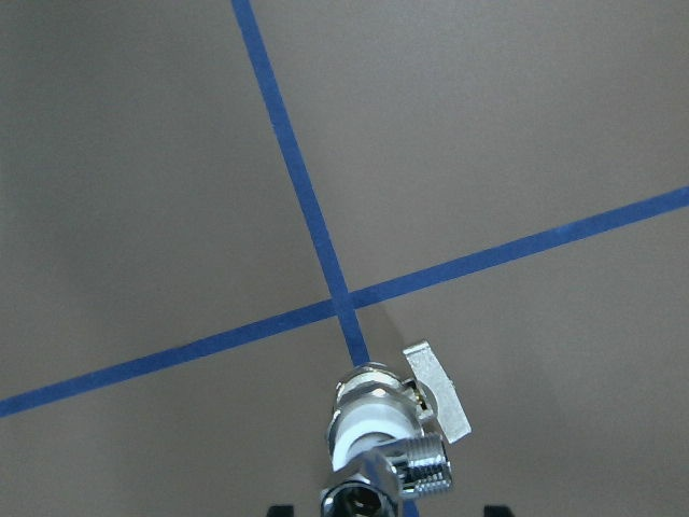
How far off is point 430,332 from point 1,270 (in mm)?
251

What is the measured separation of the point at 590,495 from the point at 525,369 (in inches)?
3.07

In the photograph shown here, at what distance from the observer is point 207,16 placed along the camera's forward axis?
27.8cm

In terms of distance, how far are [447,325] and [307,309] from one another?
7.8 cm

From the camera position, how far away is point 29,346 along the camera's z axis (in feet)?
0.95

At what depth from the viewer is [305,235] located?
0.912 feet

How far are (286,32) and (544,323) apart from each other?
213 mm

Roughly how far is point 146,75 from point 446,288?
0.677 feet

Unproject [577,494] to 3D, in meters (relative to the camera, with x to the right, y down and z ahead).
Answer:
(0.128, 0.131, 0.272)

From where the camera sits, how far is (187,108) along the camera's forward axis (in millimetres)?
280

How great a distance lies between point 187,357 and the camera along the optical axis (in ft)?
0.93

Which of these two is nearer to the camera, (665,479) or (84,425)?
(665,479)

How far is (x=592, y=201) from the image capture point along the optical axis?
26.7 cm

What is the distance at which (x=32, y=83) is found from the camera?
0.29 m

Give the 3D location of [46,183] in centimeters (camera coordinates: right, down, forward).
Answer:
(-17.3, -4.2, 28.7)

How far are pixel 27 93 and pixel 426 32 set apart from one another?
0.757 ft

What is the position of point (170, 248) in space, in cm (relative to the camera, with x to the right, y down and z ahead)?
(-9.9, -0.5, 28.3)

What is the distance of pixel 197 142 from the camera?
0.920 feet

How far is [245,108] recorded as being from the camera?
27.8cm

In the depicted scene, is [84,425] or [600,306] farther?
[84,425]
